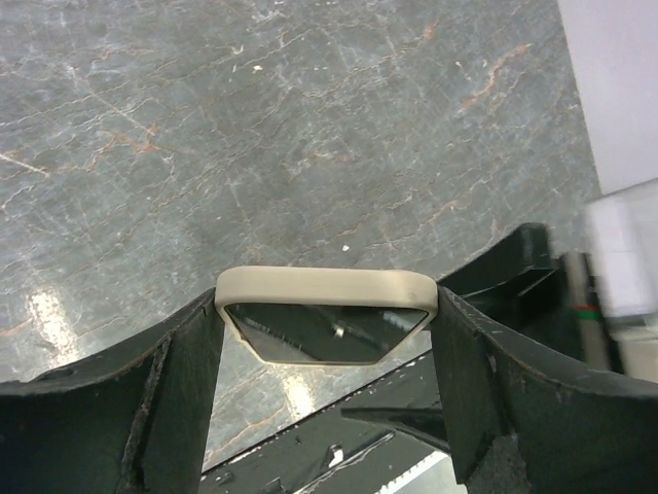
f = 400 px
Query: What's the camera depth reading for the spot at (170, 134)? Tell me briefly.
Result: Approximately 36 centimetres.
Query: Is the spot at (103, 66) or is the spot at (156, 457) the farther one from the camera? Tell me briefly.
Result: The spot at (103, 66).
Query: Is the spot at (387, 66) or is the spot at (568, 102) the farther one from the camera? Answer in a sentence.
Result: I think the spot at (568, 102).
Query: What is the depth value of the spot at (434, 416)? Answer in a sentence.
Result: I'd say 18 centimetres.
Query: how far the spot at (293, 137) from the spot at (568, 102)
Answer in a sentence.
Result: It's about 45 centimetres.
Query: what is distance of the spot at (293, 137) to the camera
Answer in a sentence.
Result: The spot at (293, 137) sits about 41 centimetres away.
